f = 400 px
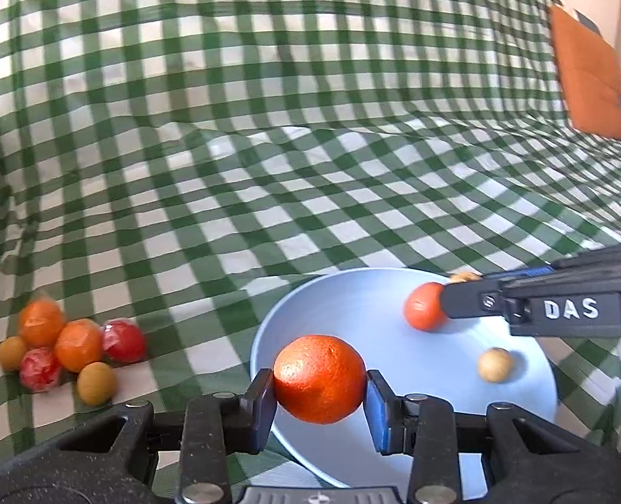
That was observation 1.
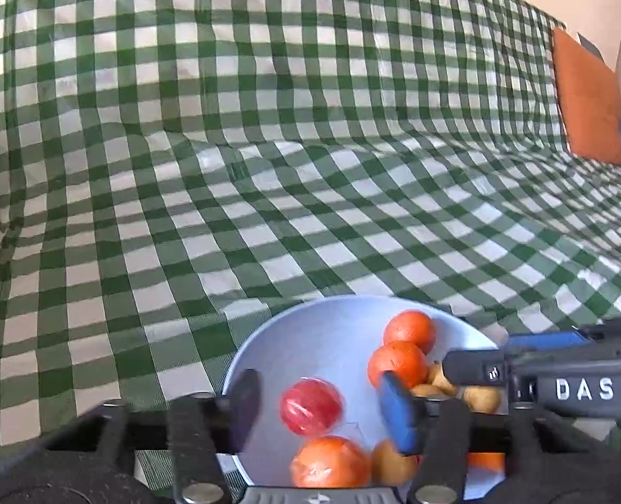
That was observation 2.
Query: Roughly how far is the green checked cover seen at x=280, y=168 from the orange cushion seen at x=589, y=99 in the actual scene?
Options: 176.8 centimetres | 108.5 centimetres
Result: 108.5 centimetres
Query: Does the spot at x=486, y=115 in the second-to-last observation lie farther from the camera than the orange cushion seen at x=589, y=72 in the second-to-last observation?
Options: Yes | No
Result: No
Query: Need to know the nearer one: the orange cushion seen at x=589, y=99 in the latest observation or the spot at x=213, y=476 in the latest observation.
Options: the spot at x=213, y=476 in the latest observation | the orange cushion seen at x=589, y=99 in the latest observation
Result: the spot at x=213, y=476 in the latest observation
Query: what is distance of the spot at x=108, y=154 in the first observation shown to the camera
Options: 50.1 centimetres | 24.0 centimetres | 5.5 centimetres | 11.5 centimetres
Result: 50.1 centimetres
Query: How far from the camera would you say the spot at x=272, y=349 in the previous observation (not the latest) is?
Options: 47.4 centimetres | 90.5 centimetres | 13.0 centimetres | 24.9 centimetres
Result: 24.9 centimetres
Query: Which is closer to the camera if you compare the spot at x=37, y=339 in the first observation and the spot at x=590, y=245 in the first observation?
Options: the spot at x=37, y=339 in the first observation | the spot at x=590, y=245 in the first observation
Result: the spot at x=37, y=339 in the first observation
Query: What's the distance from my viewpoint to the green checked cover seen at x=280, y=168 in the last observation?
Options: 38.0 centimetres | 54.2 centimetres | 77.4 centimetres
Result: 54.2 centimetres
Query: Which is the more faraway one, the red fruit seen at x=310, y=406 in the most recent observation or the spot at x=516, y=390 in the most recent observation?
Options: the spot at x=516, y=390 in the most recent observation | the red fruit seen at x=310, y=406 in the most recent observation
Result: the red fruit seen at x=310, y=406 in the most recent observation
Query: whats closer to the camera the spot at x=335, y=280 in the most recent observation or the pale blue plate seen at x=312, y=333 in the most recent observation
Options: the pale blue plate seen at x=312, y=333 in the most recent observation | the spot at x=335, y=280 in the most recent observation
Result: the pale blue plate seen at x=312, y=333 in the most recent observation
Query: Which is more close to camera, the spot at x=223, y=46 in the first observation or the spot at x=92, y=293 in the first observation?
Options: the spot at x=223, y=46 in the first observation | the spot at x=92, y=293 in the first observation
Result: the spot at x=92, y=293 in the first observation
